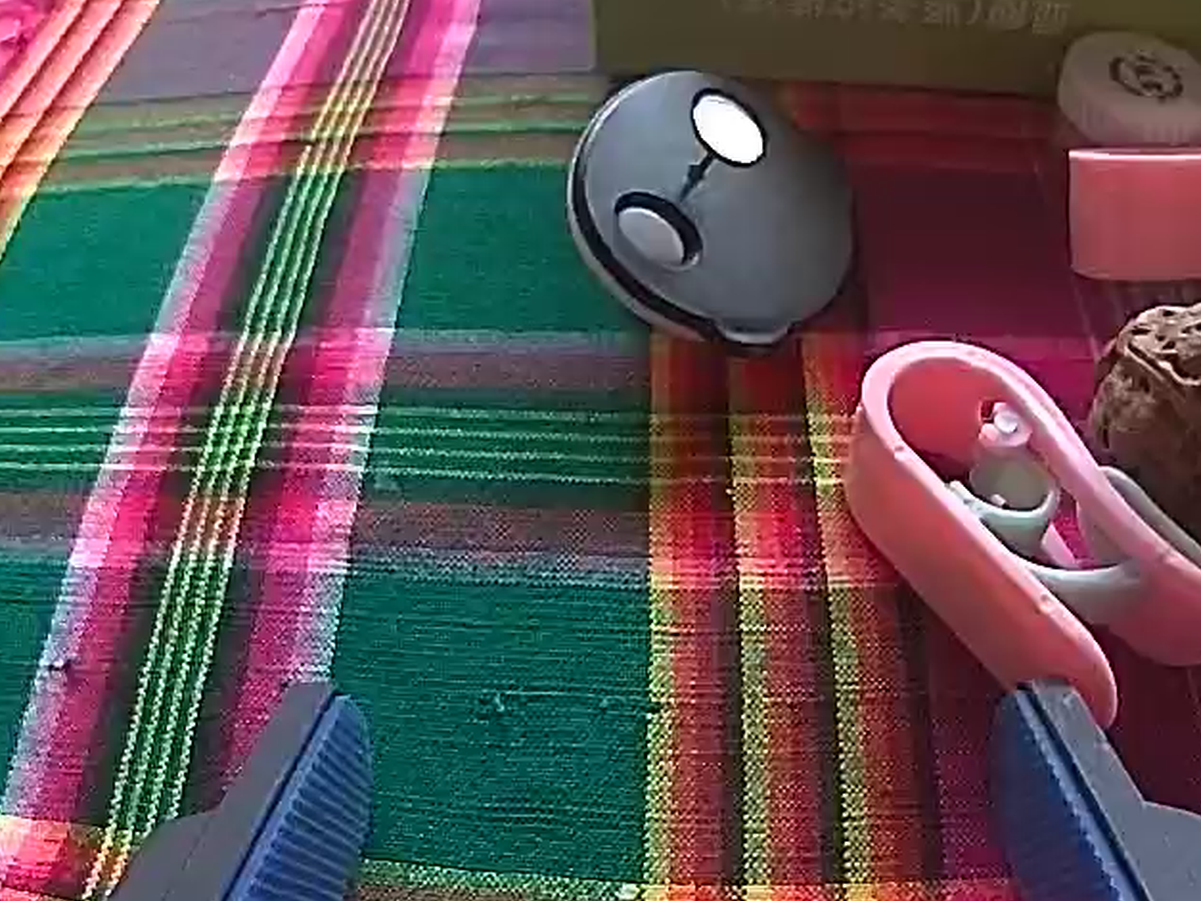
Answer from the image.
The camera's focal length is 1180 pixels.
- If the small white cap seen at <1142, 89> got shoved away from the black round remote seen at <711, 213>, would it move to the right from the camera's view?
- yes
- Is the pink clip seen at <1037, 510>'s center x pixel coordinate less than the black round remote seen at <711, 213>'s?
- no
